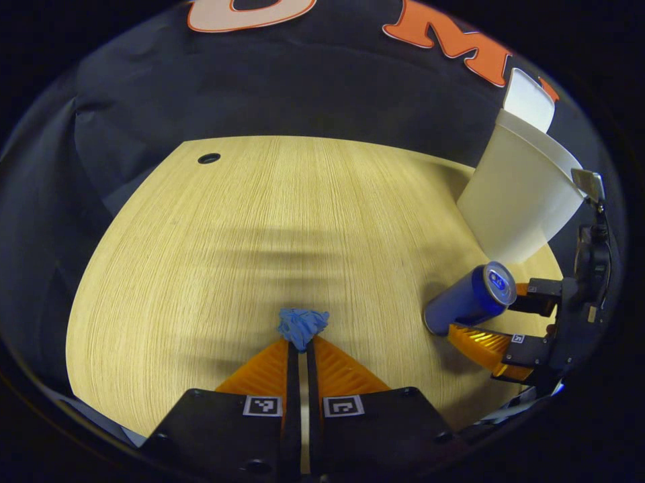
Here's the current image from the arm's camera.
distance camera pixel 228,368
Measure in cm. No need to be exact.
13 centimetres.

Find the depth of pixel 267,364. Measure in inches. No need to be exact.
3 inches.

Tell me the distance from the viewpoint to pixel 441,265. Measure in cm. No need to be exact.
23 centimetres.

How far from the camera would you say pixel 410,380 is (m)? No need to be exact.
0.15 metres.

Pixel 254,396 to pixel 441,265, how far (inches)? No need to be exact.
10 inches.

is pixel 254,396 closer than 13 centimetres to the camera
Yes.

